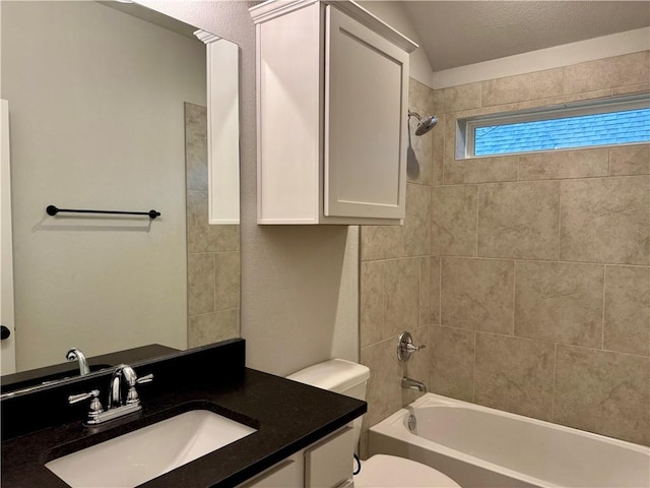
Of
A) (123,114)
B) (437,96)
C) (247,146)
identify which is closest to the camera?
(123,114)

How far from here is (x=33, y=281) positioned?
1.04 metres

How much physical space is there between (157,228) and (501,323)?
202cm

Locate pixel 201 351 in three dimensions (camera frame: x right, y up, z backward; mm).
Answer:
(-387, -336, -1426)

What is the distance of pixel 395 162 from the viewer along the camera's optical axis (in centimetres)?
179

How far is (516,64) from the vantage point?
2.49 m

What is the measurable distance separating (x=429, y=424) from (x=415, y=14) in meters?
2.28

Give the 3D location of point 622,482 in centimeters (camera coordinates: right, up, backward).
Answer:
(141, -113, -216)

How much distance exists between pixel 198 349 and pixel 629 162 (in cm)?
214

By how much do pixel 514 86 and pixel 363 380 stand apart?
5.87ft

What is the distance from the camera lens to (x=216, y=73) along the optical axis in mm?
1449

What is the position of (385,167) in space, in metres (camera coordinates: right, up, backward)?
(0.23, 0.29, -1.73)

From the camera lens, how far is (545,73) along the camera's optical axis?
240 centimetres

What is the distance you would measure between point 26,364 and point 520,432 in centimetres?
234

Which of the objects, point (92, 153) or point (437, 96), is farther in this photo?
point (437, 96)

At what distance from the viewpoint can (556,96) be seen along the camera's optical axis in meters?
2.38

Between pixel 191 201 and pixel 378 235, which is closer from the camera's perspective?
pixel 191 201

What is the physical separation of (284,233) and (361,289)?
63 cm

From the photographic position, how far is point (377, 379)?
7.72 feet

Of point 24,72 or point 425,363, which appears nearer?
point 24,72

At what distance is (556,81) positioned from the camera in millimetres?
2375

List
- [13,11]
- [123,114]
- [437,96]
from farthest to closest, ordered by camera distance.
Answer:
[437,96] > [123,114] > [13,11]

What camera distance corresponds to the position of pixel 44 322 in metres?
1.07
